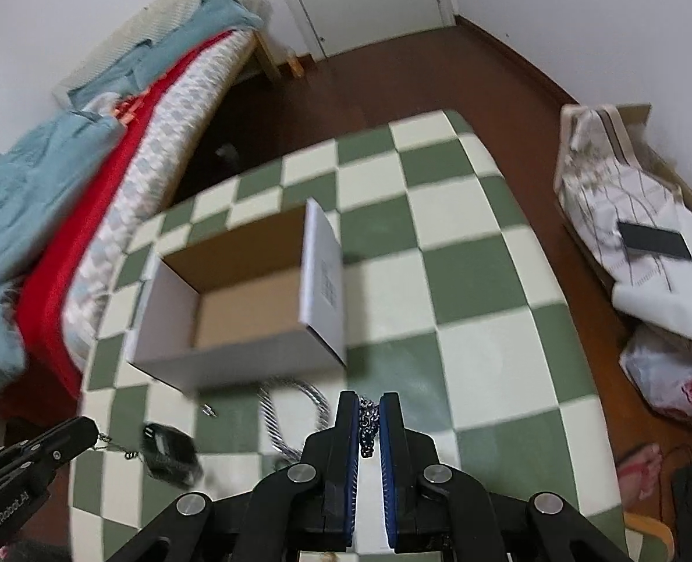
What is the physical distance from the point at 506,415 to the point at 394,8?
229.1 centimetres

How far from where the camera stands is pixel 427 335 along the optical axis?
10.31 inches

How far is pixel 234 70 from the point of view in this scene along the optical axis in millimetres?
1249

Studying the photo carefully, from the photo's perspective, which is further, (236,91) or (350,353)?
(236,91)

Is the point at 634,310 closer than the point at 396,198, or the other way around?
the point at 396,198

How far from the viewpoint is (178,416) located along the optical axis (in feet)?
0.978

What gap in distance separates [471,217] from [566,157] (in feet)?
1.436

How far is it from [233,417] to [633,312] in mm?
562

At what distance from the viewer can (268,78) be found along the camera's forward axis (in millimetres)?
1983

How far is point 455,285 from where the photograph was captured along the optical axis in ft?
0.910

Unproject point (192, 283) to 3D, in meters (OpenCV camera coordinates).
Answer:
(-0.166, 0.000, 0.363)

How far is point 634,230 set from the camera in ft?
1.546

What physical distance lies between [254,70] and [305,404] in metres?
2.331

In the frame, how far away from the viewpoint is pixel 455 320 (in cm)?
26.1

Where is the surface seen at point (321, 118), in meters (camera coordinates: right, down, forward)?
(-0.112, -0.698, 1.434)

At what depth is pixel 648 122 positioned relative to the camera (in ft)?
1.689

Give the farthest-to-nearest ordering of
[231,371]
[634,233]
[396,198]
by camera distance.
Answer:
[634,233] → [396,198] → [231,371]
